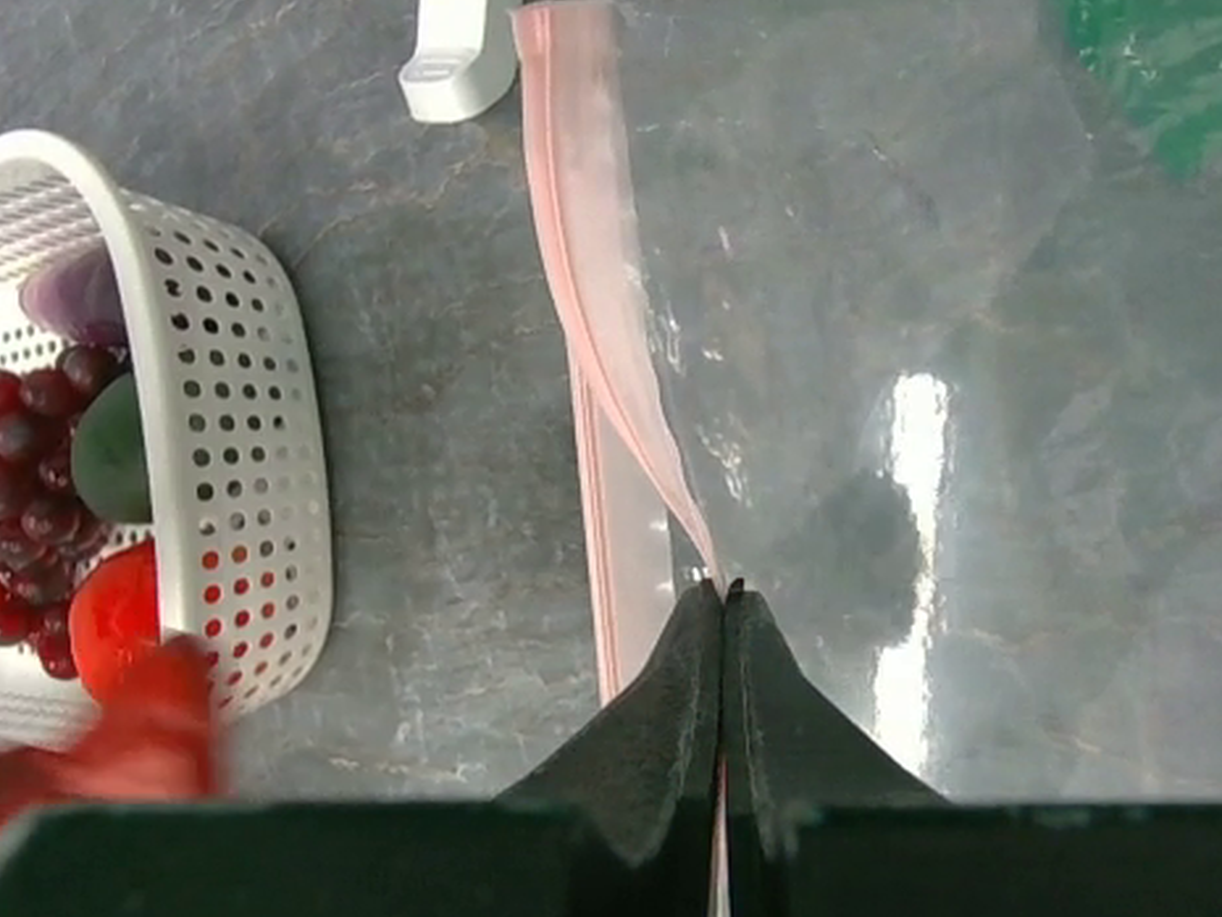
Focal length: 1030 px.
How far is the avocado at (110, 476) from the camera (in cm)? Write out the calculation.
Actual span ~ 5.0 cm
Edge pixels: (99, 396), (116, 521)
Span in pixels = sqrt((116 - 99)**2 + (521 - 396)**2) = 126 px
Distance = focal length * actual span / span in pixels = 1030 * 5.0 / 126 = 40.9 cm
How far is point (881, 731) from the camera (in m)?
0.30
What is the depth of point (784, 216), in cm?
30.6
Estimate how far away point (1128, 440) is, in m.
0.26
